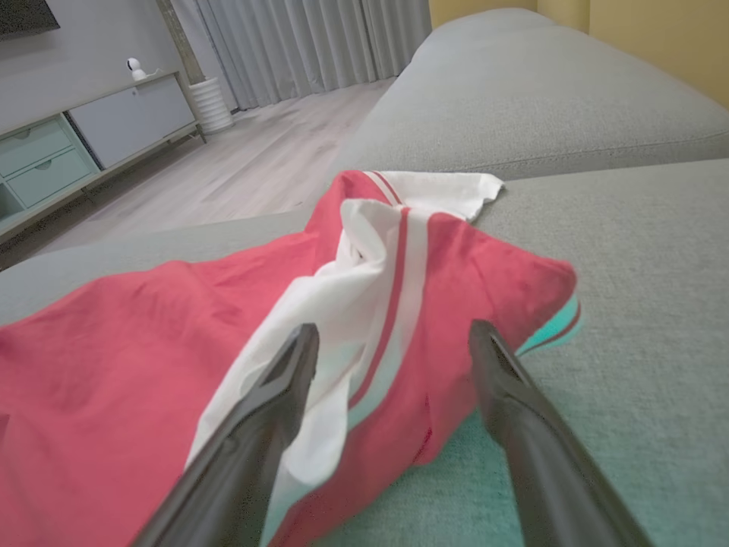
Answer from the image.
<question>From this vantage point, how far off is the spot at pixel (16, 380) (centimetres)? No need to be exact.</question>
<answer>~21cm</answer>
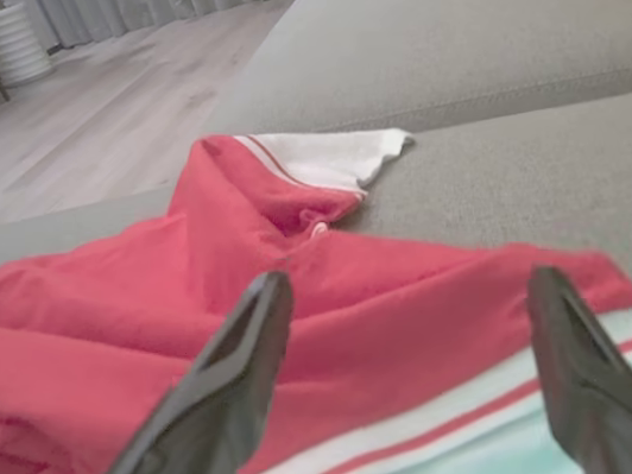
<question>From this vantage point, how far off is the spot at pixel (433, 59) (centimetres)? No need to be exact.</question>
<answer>~59cm</answer>
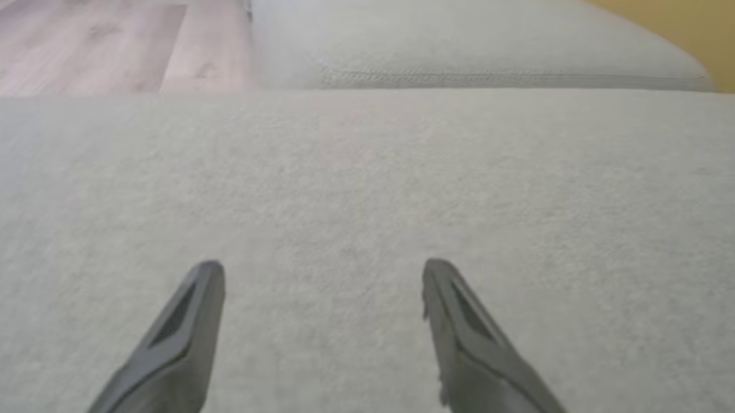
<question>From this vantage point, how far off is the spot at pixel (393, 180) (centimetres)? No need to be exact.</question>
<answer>~25cm</answer>
